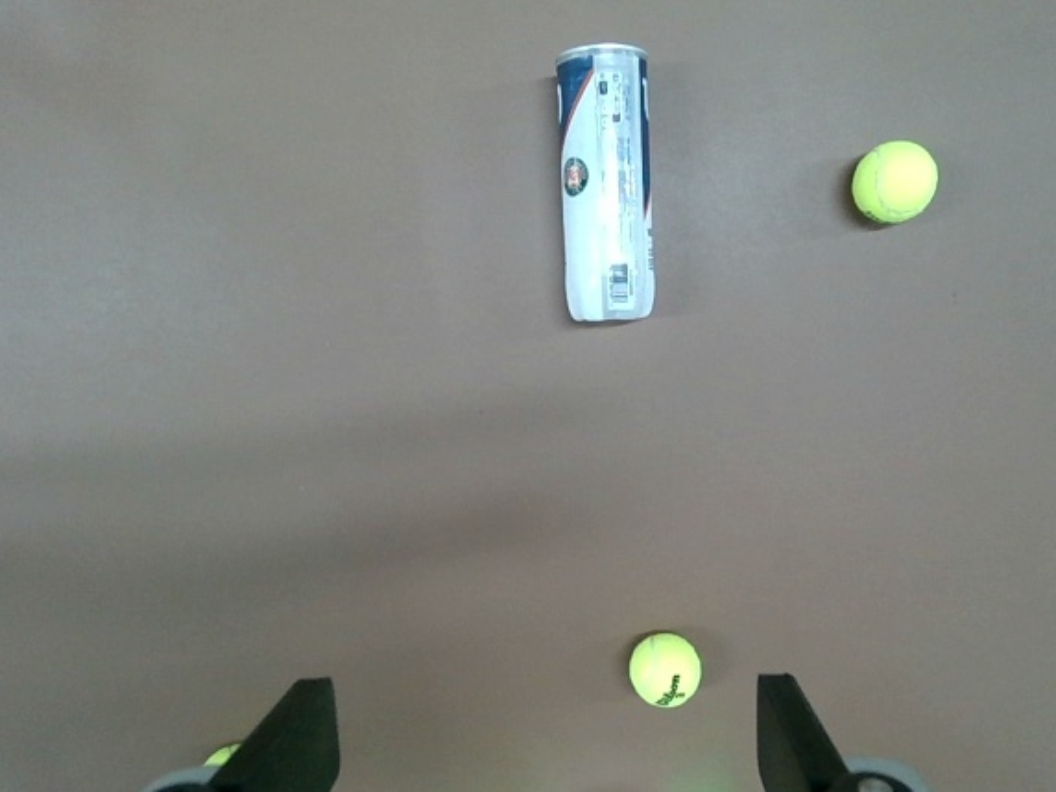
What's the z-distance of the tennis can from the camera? ~56.4 centimeters
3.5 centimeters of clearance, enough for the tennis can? No
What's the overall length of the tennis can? ~20.9 centimeters
